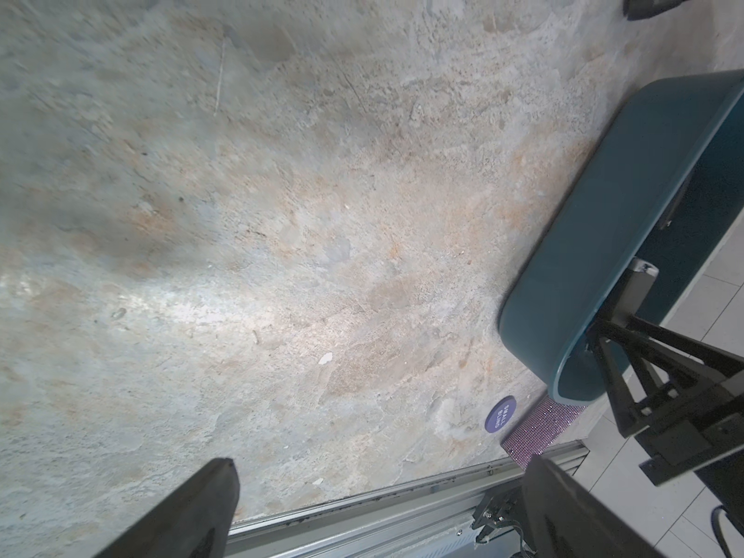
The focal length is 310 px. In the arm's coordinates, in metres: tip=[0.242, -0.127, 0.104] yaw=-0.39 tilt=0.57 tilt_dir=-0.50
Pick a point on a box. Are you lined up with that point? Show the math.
Box: at (600, 232)
Spot straight below the gripper: (288, 316)
Error right in the picture ~ 0.203 m
Error up in the picture ~ 0.016 m
Picture right, in the arm's axes = (cos(yaw), sin(yaw)) = (cos(-0.39), sin(-0.39)) = (0.925, -0.380)
Picture up, in the arm's axes = (-sin(yaw), cos(yaw)) = (0.380, 0.925)
Move = error right * picture right + error up * picture up = 0.203 * (0.925, -0.380) + 0.016 * (0.380, 0.925) = (0.194, -0.062) m
New position = tip + move = (0.242, -0.127) + (0.194, -0.062) = (0.436, -0.189) m
Distance to move = sqrt(0.194**2 + (-0.062)**2) = 0.204 m
Lined up (within 0.02 m)? 0.204 >= 0.02, so no
